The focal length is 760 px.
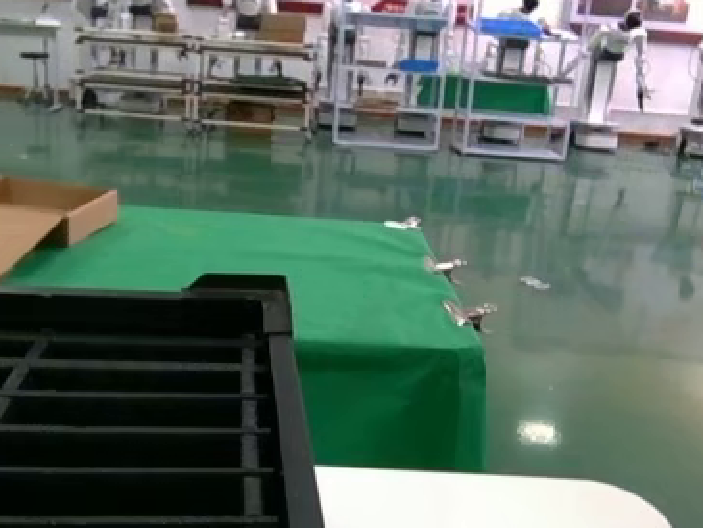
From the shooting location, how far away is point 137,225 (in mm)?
1312

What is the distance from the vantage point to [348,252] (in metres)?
1.27

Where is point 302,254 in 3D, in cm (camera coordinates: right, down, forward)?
(-8.2, -1.6, 124.1)

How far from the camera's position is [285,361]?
0.46 meters

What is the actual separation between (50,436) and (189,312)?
0.15 metres

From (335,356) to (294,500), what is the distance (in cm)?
60.2

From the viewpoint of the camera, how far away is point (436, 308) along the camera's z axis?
106.2 cm

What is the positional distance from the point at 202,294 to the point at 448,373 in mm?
498

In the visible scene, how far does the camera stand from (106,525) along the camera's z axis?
1.048 ft

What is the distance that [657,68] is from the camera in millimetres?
8000

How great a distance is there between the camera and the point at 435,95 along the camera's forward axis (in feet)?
22.66

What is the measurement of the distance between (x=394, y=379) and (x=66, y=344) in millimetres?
522

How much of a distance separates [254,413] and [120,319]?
5.61 inches

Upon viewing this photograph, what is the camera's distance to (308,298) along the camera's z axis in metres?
1.05

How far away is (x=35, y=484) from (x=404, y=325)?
2.222 feet

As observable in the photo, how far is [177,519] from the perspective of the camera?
322 mm

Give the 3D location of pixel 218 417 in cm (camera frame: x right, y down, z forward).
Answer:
(-7.9, 9.0, 43.7)

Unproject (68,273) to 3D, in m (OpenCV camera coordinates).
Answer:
(-0.407, 0.014, 1.056)
